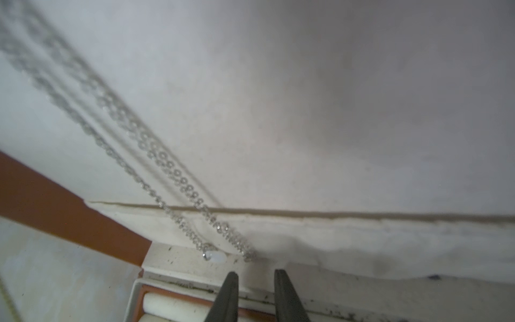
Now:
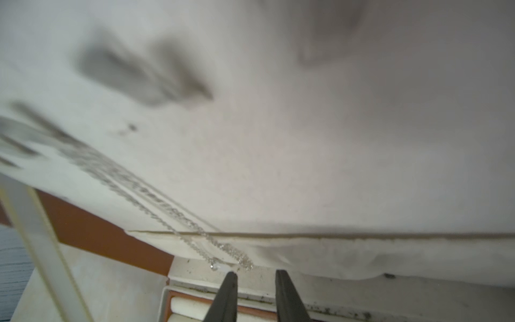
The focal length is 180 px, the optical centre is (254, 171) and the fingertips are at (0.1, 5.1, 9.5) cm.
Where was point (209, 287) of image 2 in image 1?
[196, 282]
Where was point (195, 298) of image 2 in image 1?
[177, 295]
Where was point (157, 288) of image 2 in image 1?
[126, 280]
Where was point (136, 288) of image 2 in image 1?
[98, 280]
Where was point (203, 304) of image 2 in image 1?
[188, 303]
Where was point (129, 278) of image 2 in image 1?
[89, 268]
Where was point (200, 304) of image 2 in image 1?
[183, 304]
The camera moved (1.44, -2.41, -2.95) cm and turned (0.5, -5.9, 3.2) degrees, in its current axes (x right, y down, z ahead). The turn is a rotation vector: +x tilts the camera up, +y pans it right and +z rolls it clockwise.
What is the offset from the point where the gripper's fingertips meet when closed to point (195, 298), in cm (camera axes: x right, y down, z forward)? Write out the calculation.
In image 1: (177, 295)
Lens distortion: small
Without the rotation = (177, 295) rotated by (-0.5, 5.9, -3.2) degrees = (204, 296)
Disparity in x = 204 − 195 = 9 px, too small to triangulate
Depth by eye ≈ 14.3 cm
Right of the camera ≈ -4.7 cm
Down from the camera ≈ 9.4 cm
From the fingertips = (right, down, depth) − fingertips = (-4.7, 9.4, 14.3) − (0.1, 5.1, 9.5) = (-4.8, 4.3, 4.8) cm
Between the fingers? no
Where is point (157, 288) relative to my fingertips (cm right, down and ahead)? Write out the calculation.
In image 1: (126, 280)
Lens distortion: small
Without the rotation = (126, 280) rotated by (-0.5, 5.9, -3.2) degrees = (157, 281)
Disparity in y = 281 − 288 = -7 px, too small to triangulate
Depth by eye ≈ 23.6 cm
Right of the camera ≈ -12.8 cm
Down from the camera ≈ 14.2 cm
From the fingertips = (right, down, depth) − fingertips = (-12.8, 14.2, 23.6) − (0.1, 5.1, 9.5) = (-12.9, 9.1, 14.1) cm
Between the fingers? no
